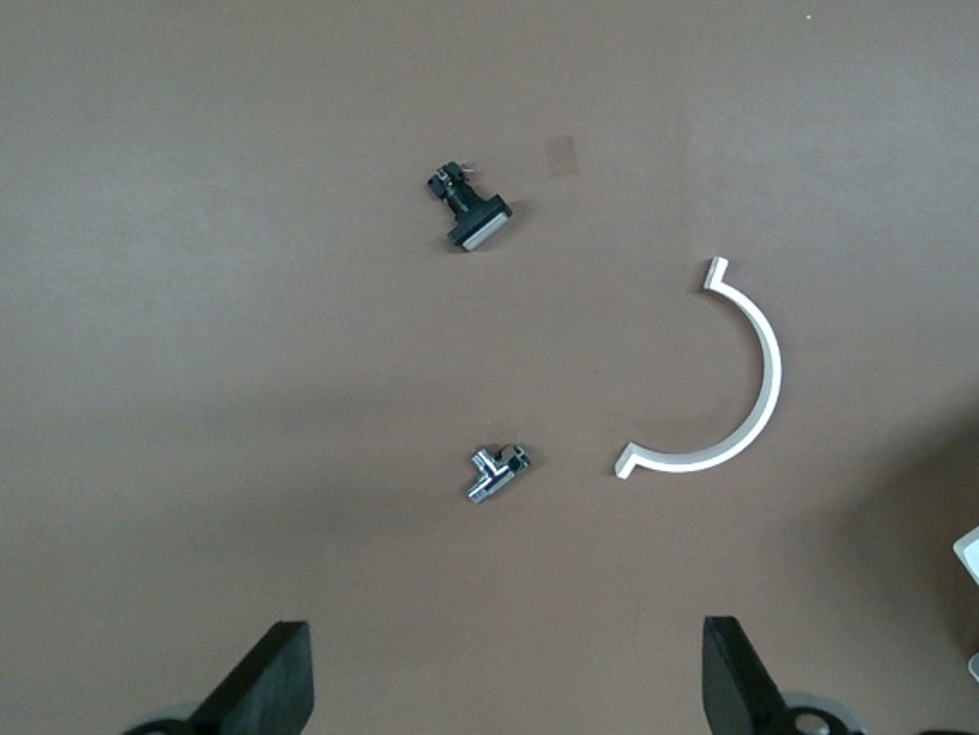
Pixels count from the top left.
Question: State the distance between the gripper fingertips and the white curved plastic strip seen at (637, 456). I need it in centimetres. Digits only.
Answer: 38.8

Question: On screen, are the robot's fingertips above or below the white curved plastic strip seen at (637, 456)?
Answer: below

